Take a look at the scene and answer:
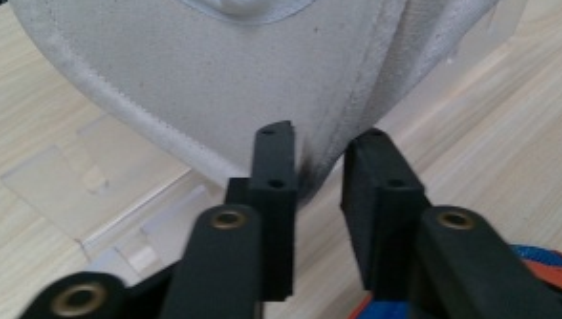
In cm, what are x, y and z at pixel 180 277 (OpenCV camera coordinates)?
(-1.5, 1.7, 6.1)

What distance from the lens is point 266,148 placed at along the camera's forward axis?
0.101 meters

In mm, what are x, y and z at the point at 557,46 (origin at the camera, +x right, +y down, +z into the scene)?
(184, -75, 269)

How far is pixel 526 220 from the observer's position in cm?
20.5

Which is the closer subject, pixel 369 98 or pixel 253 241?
pixel 253 241

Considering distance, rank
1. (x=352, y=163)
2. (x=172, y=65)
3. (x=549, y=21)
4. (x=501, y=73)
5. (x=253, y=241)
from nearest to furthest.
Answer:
(x=253, y=241), (x=352, y=163), (x=172, y=65), (x=501, y=73), (x=549, y=21)

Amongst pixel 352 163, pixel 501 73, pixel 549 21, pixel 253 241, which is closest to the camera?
pixel 253 241

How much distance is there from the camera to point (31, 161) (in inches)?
7.20

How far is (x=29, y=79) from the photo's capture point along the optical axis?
0.318 meters

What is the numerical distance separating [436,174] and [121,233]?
17.7 cm

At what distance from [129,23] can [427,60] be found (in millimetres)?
125

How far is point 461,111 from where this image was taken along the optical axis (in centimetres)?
24.9

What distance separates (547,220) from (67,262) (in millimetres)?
251

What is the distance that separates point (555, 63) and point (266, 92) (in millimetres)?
217

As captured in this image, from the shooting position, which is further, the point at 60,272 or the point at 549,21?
the point at 549,21

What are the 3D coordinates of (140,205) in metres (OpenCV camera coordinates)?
(-0.080, 0.026, 0.237)

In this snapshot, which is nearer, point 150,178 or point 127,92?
point 127,92

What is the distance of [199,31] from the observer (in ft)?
0.538

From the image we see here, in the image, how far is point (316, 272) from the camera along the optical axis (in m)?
0.205

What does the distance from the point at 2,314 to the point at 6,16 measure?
281mm

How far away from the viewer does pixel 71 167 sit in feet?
0.638

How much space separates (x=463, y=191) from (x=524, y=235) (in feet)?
0.116

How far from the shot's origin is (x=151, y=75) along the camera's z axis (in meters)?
0.176
